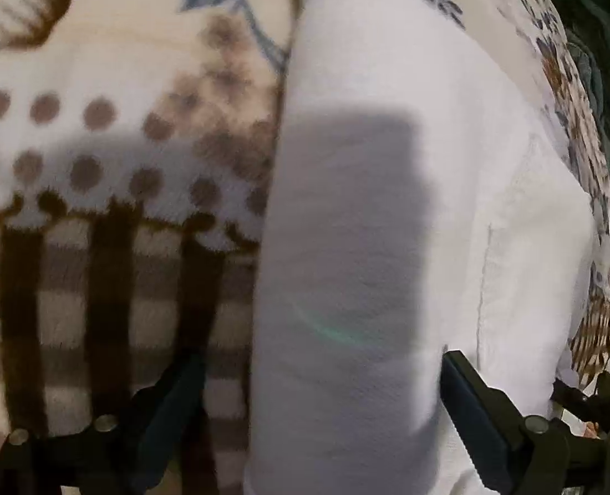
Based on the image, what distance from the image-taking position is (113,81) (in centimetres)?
8.4

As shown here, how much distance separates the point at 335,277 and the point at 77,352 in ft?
0.265

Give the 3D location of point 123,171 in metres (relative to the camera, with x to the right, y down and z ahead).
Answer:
(-0.055, -0.023, 0.089)

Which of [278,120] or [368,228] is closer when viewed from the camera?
[368,228]

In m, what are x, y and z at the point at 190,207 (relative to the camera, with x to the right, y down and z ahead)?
(-0.035, -0.012, 0.100)

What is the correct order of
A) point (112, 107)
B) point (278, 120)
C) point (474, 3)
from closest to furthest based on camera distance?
point (112, 107) < point (278, 120) < point (474, 3)

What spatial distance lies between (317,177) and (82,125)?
74mm

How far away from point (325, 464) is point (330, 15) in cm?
14.6

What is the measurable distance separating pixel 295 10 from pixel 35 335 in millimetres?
154

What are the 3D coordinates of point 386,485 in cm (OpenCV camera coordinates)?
(2.6, 7.7, 8.7)

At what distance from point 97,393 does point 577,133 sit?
47.3 centimetres

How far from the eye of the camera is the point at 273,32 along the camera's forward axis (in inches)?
4.47

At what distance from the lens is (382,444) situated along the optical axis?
0.291 ft

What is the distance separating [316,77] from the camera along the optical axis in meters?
0.097

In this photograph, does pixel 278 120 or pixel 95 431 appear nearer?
pixel 95 431

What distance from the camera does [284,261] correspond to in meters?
0.097

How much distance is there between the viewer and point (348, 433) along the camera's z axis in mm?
88

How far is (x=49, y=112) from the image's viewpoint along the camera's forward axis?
74 mm

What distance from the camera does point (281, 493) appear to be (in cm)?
9.0

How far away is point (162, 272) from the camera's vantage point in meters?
0.095

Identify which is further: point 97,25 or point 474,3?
point 474,3

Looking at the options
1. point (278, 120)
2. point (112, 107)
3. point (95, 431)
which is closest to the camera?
point (95, 431)

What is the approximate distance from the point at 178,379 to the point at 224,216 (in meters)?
0.052
